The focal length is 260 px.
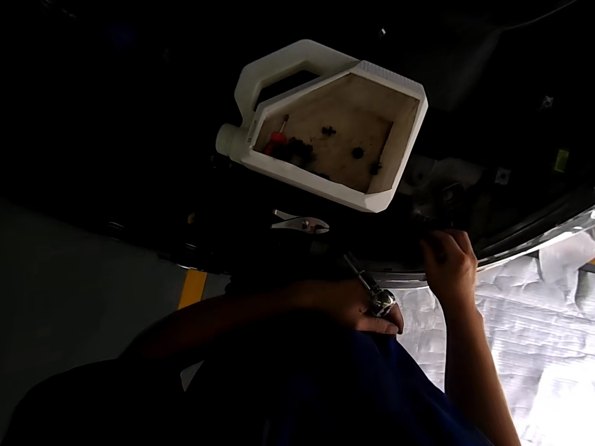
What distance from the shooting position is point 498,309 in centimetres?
143.5

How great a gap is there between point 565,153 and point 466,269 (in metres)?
0.308

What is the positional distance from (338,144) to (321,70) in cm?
12.1

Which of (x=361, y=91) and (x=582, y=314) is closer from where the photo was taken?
(x=361, y=91)

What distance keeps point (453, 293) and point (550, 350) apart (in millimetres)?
1737

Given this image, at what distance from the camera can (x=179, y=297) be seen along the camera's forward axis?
4.132ft

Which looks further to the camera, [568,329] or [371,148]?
[568,329]

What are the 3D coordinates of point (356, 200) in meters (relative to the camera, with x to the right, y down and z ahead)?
(0.086, -0.033, 0.373)

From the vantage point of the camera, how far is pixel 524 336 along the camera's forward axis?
1471 mm

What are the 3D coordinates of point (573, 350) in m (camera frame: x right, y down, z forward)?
(1.593, 0.739, 1.485)

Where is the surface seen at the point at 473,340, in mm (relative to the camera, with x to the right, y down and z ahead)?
(270, 182, 396)

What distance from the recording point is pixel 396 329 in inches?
13.59

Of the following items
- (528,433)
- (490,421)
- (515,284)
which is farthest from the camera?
(528,433)

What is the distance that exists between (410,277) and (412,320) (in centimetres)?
111.6

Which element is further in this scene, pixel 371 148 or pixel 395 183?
pixel 371 148

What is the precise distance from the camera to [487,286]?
4.605 feet

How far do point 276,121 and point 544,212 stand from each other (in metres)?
0.503

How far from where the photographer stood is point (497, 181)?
470 mm

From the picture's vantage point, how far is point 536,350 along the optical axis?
4.850 feet

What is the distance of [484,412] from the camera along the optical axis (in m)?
0.372

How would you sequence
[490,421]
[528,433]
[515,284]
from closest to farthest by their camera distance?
[490,421] < [515,284] < [528,433]

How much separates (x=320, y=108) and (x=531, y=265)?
5.299ft

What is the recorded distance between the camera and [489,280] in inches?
55.05
